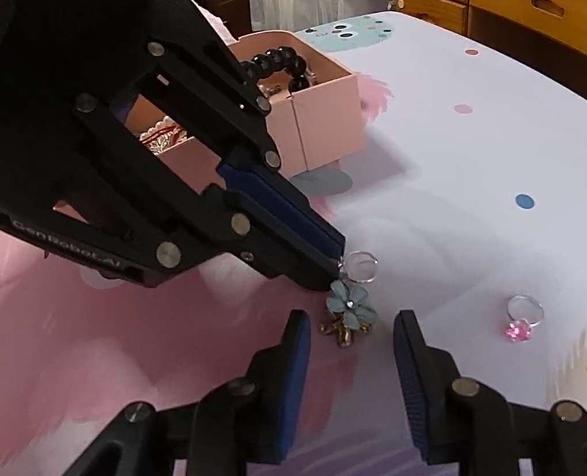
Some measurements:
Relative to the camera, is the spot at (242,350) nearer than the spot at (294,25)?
yes
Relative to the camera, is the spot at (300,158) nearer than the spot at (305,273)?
no
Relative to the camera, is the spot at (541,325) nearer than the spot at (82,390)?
yes
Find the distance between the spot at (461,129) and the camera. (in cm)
19.1 cm
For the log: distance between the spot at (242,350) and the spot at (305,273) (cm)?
4.1 cm
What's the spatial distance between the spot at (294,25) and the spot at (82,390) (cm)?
166.8 cm
